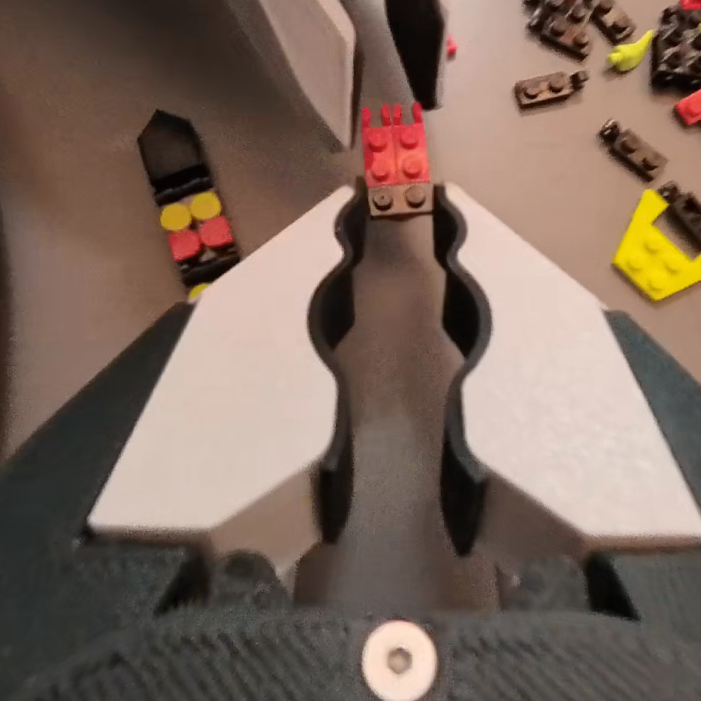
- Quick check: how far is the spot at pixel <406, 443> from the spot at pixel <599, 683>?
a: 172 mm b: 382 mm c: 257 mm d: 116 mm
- d
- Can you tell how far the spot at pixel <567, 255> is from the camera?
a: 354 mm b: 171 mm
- b
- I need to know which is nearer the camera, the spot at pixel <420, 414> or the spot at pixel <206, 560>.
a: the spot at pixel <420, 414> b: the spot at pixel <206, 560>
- b
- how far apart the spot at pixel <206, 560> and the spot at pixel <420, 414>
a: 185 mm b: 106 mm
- b
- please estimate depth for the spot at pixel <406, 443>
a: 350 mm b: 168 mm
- b
